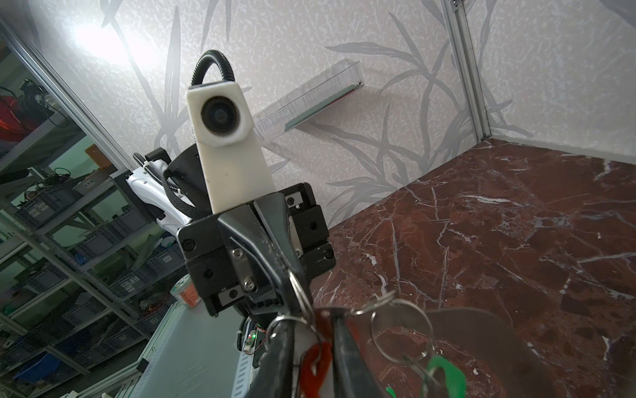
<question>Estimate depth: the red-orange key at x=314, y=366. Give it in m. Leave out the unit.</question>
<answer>0.086</answer>
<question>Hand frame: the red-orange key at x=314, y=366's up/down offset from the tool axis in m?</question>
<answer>down 0.004</answer>
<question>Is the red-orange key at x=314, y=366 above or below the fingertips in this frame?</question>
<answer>below</answer>
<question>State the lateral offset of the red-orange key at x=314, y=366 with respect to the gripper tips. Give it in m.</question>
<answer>right 0.003</answer>
